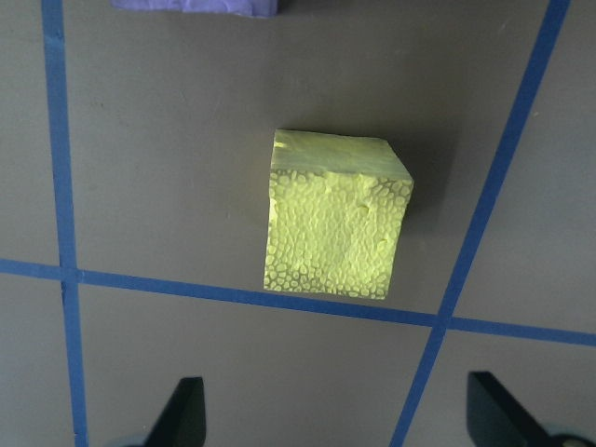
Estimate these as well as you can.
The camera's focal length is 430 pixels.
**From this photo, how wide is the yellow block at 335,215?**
Just about 5.6 cm.

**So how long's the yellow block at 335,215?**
My estimate is 8.1 cm.

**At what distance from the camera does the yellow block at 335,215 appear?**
Roughly 18.1 cm from the viewpoint.

